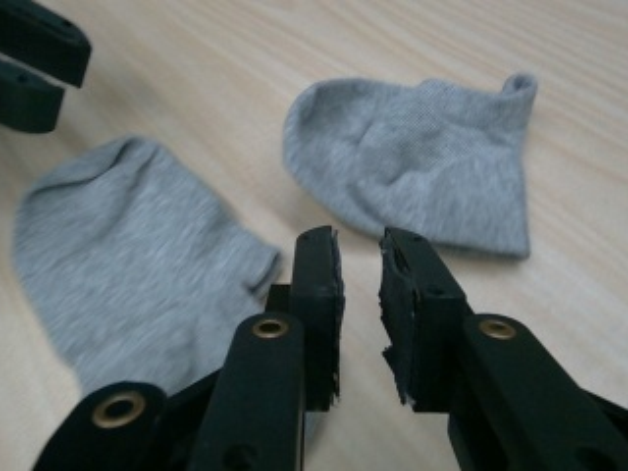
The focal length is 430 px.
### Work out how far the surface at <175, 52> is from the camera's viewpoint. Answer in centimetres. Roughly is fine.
It's 23 cm away.

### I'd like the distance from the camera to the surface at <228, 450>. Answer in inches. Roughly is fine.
Its depth is about 2 in.

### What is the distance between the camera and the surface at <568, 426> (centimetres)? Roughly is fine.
The depth is 5 cm.

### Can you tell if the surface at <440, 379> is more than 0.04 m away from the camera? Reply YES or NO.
YES

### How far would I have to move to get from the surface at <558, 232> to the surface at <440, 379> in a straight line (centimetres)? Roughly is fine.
Roughly 11 cm in a straight line.

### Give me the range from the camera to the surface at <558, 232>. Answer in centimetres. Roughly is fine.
Its depth is about 16 cm.

